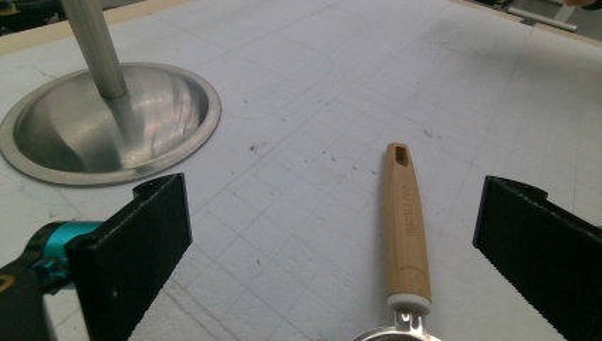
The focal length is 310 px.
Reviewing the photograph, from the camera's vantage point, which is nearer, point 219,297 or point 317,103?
point 219,297

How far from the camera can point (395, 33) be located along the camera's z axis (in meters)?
0.397

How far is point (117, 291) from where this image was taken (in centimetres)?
6.2

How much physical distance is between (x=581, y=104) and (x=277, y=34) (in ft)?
1.103

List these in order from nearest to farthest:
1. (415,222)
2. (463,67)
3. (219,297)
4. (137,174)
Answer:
(219,297)
(415,222)
(137,174)
(463,67)

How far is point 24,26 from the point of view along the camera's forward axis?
0.847m

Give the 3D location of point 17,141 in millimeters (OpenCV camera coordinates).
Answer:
(-183, -19, 198)

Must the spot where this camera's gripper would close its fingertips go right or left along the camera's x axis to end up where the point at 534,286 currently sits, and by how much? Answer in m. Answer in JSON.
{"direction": "right", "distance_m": 0.047}

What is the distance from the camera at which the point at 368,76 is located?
31.3 cm

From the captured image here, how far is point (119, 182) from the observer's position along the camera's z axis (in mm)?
188

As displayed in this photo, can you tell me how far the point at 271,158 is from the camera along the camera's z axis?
0.218 meters

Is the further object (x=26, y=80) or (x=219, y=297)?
(x=26, y=80)

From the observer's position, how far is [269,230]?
0.583ft

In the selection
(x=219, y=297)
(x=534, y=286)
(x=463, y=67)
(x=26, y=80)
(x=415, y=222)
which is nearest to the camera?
(x=534, y=286)

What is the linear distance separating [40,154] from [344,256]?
0.198 m

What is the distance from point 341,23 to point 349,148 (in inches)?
9.48

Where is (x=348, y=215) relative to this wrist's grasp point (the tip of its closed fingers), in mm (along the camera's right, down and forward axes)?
(20, 20, 78)

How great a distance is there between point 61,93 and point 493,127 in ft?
1.179

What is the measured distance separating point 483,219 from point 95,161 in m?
0.212

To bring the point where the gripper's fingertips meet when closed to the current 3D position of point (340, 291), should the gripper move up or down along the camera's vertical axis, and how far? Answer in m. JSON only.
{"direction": "down", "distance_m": 0.055}

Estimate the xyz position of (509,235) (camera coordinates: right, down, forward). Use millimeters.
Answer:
(55, 17, 82)

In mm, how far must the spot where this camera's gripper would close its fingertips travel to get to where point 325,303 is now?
70

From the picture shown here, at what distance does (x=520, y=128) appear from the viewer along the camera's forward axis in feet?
0.918

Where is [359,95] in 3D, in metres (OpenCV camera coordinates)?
(0.054, -0.070, 0.287)

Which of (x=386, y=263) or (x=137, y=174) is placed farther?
(x=137, y=174)

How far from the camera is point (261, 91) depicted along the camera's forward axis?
27.4cm

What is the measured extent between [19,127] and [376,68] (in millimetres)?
306
